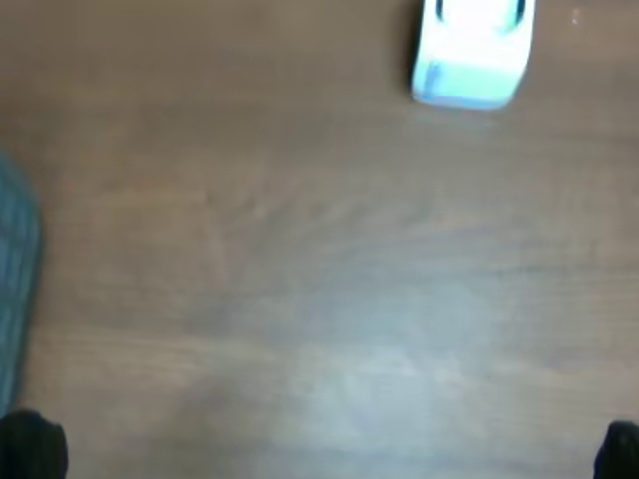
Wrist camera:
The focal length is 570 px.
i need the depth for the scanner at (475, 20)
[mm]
479
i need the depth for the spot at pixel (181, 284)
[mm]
459
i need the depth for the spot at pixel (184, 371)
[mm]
432
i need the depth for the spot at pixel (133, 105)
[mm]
524
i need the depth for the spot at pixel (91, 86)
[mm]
530
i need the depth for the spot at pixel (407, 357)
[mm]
443
